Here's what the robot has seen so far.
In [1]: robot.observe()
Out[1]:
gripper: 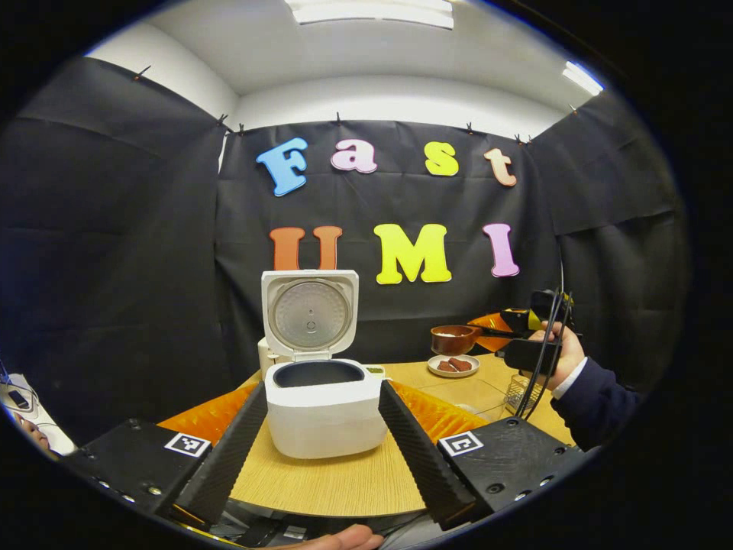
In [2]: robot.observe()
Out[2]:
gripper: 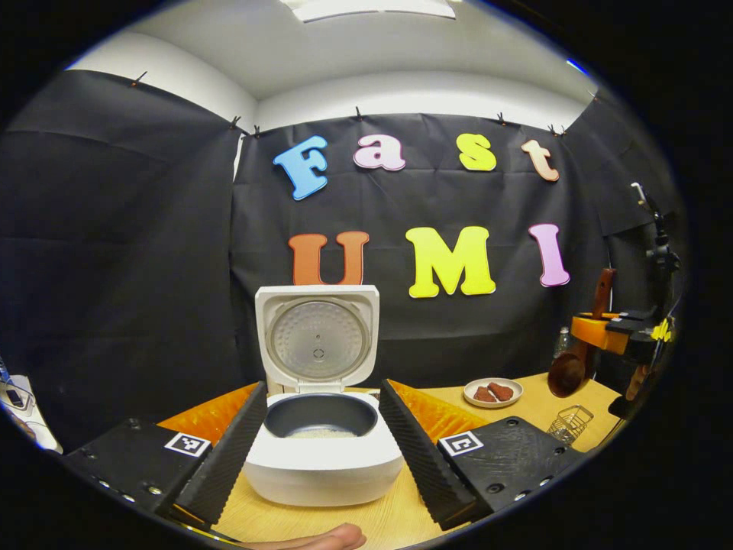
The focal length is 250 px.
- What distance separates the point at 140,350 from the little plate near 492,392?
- Approx. 114.4 cm
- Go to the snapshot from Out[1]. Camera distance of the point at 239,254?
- Approx. 94.5 cm
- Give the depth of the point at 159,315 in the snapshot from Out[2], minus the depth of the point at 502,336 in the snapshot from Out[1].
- 25.8 cm
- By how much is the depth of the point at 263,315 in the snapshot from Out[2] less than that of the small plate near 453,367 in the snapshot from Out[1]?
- 39.3 cm
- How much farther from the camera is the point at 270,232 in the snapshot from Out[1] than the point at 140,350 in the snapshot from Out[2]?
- 51.1 cm
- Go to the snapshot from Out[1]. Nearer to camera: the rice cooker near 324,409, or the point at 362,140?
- The rice cooker near 324,409
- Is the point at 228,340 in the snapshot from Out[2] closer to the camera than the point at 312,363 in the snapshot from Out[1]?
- No
